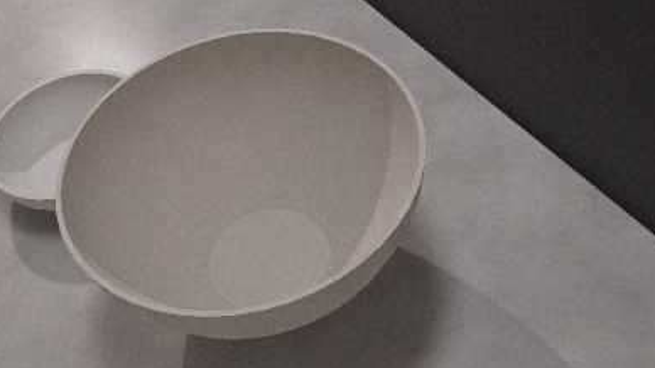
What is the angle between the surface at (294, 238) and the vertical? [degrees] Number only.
90
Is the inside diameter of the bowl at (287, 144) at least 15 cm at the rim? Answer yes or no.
Yes.
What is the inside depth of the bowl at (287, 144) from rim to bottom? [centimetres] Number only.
12
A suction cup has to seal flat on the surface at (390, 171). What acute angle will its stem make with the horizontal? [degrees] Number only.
29
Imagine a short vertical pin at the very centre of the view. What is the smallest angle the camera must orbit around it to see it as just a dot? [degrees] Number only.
40
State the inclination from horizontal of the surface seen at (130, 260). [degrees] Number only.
57
